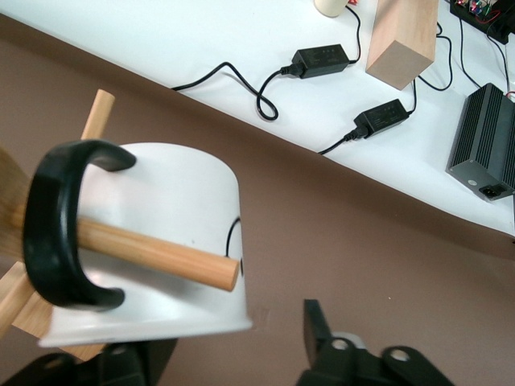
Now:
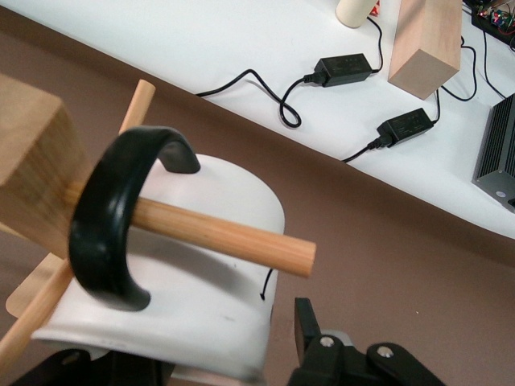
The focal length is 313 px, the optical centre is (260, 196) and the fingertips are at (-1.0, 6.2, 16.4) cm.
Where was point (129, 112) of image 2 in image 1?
[89, 122]
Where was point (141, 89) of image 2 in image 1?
[99, 99]
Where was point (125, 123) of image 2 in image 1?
[85, 131]
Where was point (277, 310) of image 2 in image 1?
[252, 299]
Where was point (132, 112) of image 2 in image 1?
[92, 122]
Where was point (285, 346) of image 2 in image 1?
[262, 335]
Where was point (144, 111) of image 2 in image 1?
[104, 119]
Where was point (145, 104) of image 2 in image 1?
[105, 112]
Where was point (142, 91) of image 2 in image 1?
[100, 101]
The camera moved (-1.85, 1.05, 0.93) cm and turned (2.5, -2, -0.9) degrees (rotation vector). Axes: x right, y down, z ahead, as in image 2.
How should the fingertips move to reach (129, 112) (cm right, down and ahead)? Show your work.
In image 1: (89, 122)
Lens distortion: small
With the camera's turn undone = (89, 122) rotated by (-2.5, 2, 0.9) degrees = (105, 135)
Disparity in x = 105 - 129 = -24 px
Pixels from centre = 105 - 260 = -155 px
Depth = (focal length · move right - pixels from centre · move ahead) / disparity = (313 · (-1.85) - (-155) · 0.93) / (-24) = (-579.05 - (-144.15)) / (-24) = -434.9 / (-24) = 18.1 cm
Right of the camera = (x - centre x) · depth / focal length = (129 - 260) · 18.1 / 313 = -7.6 cm
Down from the camera = (y - centre y) · depth / focal length = (112 - 196) · 18.1 / 313 = -4.9 cm
From the fingertips = (right, down, depth) - fingertips = (-7.6, -4.9, 18.1) - (-1.0, 6.2, 16.4) = (-6.6, -11.1, 1.7) cm
Would closing now pinch that exact spot? no
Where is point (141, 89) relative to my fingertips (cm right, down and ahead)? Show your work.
In image 1: (99, 99)
Lens distortion: small
With the camera's turn undone = (99, 99) rotated by (-2.5, 2, 0.9) degrees = (116, 113)
Disparity in x = 116 - 141 = -25 px
Pixels from centre = 116 - 260 = -144 px
Depth = (focal length · move right - pixels from centre · move ahead) / disparity = (313 · (-1.85) - (-144) · 0.93) / (-25) = (-579.05 - (-133.92)) / (-25) = -445.13 / (-25) = 17.8 cm
Right of the camera = (x - centre x) · depth / focal length = (141 - 260) · 17.8 / 313 = -6.8 cm
Down from the camera = (y - centre y) · depth / focal length = (89 - 196) · 17.8 / 313 = -6.1 cm
From the fingertips = (right, down, depth) - fingertips = (-6.8, -6.1, 17.8) - (-1.0, 6.2, 16.4) = (-5.8, -12.3, 1.4) cm
Would closing now pinch that exact spot? no
